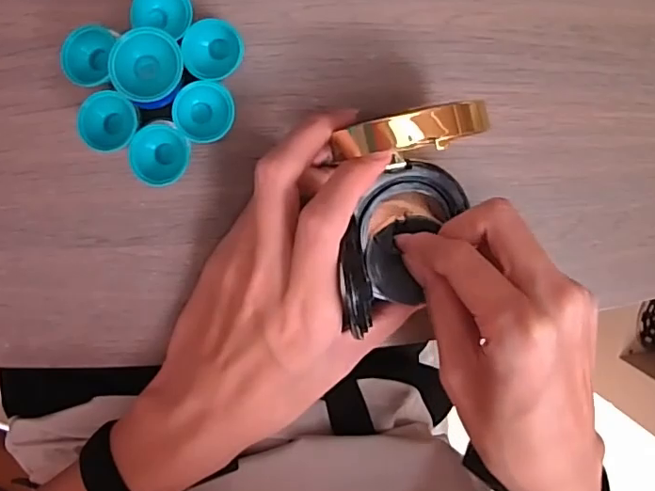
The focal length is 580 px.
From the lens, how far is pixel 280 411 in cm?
26.6

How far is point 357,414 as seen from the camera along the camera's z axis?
1.360ft

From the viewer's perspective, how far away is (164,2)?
0.221 m

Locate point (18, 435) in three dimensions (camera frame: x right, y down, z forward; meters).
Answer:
(-0.218, 0.143, 0.359)

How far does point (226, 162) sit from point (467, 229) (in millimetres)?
121

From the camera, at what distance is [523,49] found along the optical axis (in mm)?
300

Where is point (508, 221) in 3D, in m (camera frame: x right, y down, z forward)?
(0.081, -0.010, 0.252)

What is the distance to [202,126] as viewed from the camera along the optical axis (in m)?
0.242

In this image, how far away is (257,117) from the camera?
0.277 m

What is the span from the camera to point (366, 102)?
0.944 feet

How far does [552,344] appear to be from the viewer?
22.3 centimetres

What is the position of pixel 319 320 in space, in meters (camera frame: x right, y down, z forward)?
(-0.003, 0.031, 0.239)

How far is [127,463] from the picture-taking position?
0.270 metres
